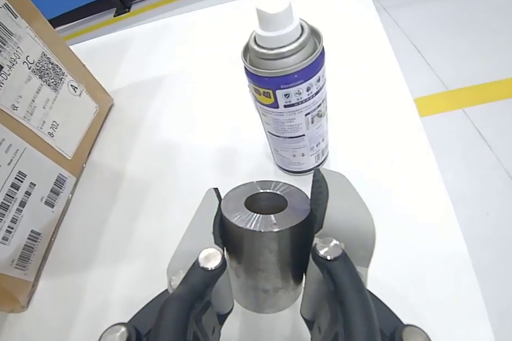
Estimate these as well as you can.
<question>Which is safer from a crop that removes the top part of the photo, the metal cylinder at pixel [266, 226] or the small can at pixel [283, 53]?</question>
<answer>the metal cylinder</answer>
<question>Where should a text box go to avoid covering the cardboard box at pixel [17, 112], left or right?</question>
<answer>right</answer>
